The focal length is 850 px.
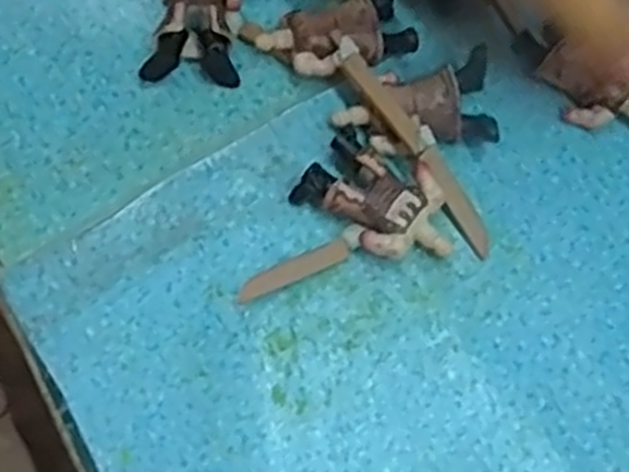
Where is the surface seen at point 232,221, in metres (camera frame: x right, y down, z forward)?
(-0.031, -0.005, 0.321)

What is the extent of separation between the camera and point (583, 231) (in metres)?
0.33

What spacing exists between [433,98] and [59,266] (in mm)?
153

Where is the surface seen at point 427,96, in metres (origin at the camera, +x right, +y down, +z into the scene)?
(0.043, -0.053, 0.322)

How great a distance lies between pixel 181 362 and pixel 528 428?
12.3cm

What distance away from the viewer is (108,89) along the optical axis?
34.0 centimetres

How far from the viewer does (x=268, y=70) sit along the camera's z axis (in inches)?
13.66

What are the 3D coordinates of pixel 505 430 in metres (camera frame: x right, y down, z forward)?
(0.066, 0.067, 0.297)

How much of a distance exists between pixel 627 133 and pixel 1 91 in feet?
0.82

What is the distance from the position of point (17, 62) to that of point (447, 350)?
0.676ft

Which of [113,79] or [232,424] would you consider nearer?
[232,424]

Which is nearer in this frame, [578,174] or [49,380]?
[49,380]

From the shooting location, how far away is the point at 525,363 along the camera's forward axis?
305mm

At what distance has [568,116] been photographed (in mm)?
339

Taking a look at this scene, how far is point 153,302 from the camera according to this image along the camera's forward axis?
0.31 metres

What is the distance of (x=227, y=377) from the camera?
11.82 inches

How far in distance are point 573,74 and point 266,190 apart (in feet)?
0.42

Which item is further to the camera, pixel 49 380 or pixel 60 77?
pixel 60 77

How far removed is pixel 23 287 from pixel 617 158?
0.763 ft

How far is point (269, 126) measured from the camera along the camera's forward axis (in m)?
0.33

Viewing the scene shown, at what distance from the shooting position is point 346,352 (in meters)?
0.31
